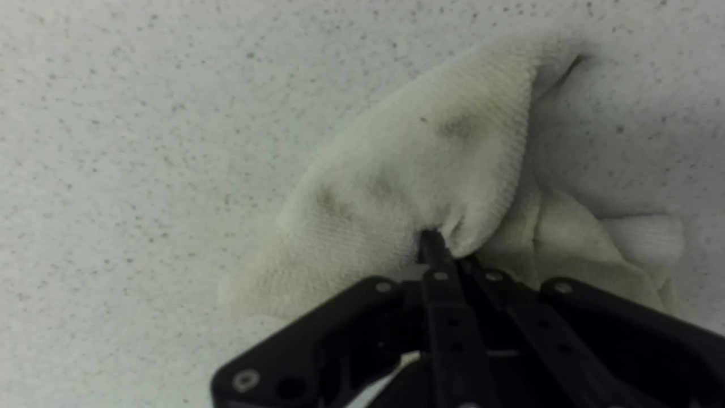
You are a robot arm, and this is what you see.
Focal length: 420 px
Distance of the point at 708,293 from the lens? In this image, the depth of the point at 708,293 is roughly 18.9 centimetres.
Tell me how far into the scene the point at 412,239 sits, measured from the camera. The depth of the point at 412,239 is 16.0 centimetres.
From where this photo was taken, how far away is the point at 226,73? From the viewpoint of this photo, the point at 226,73 is 15.4 centimetres away.
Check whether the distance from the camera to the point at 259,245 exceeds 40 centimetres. no
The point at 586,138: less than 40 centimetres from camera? yes
